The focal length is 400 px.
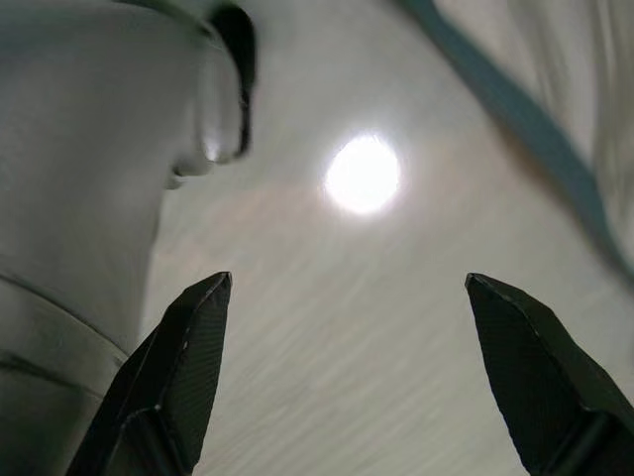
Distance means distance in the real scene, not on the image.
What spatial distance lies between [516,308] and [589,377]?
0.78 inches

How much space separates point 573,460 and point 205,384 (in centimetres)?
7.2

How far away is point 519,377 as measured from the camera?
0.085 metres

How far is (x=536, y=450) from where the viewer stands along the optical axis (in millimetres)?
79

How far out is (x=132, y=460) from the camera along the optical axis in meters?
0.066

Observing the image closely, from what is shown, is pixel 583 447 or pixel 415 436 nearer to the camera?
pixel 583 447

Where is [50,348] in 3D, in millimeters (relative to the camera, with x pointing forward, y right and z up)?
(96, -65, -28)

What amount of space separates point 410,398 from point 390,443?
0.113 meters

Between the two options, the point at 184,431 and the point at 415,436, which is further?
the point at 415,436

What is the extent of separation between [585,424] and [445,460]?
0.904 meters

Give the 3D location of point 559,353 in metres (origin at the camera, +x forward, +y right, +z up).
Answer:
(0.076, 0.046, -0.023)

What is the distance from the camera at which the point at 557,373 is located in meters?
0.074

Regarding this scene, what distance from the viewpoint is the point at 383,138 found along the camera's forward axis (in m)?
0.594

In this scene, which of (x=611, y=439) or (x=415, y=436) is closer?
(x=611, y=439)

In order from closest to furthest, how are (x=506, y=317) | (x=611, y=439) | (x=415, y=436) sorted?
(x=611, y=439) < (x=506, y=317) < (x=415, y=436)

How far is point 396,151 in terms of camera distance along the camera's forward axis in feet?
1.980

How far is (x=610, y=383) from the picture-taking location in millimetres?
72

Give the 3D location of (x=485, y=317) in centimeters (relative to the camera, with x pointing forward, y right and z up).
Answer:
(10.2, 4.3, -2.2)

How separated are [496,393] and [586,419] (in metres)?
0.032

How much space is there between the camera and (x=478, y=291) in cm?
10.6

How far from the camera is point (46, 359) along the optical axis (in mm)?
94

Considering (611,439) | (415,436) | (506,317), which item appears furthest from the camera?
(415,436)

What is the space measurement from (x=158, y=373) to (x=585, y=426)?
74 mm
